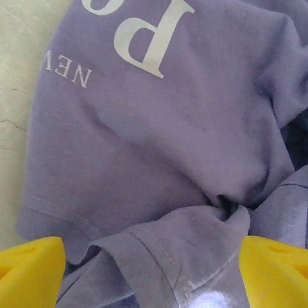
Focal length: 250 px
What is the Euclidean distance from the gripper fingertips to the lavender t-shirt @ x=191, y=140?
around 7.9 cm
